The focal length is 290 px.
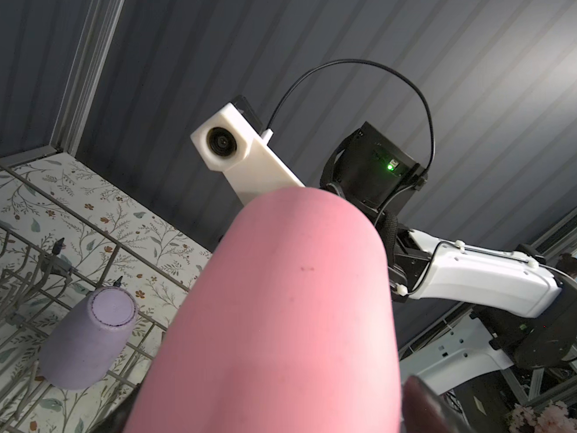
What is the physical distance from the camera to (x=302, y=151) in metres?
0.651

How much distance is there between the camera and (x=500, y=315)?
0.394 m

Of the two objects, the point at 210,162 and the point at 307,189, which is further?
the point at 210,162

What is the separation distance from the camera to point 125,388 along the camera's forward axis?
39.8 cm

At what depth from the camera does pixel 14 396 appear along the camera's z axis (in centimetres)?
32.3

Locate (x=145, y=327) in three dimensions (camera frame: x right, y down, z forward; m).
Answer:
(-0.236, 0.172, 0.477)

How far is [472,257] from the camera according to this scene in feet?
1.094

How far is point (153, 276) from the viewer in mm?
559

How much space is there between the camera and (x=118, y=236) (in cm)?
57.5

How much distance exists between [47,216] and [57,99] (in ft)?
0.843

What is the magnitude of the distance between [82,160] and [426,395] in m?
0.849

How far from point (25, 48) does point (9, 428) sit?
0.525 metres

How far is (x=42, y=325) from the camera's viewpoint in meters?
0.391

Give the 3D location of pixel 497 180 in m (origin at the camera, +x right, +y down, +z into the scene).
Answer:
(0.440, -0.070, 0.637)

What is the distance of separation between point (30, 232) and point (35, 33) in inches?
12.17

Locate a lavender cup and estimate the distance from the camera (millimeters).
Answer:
(92,340), 295 millimeters

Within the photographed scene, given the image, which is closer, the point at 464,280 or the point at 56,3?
the point at 464,280

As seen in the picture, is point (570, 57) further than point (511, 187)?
No
